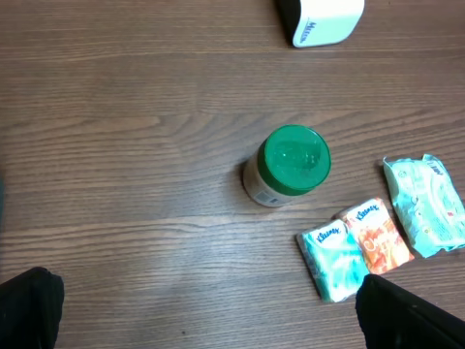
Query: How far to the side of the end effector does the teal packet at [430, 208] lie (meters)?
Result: Looks like 0.256 m right.
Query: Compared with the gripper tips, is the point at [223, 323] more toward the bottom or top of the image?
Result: The point at [223, 323] is nearer the bottom of the image than the gripper tips.
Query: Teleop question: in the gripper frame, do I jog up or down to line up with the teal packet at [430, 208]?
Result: Shift down.
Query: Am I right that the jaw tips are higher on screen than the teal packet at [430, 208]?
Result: No.
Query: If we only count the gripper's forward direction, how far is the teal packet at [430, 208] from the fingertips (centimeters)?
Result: 23.5 cm in the pointing direction.
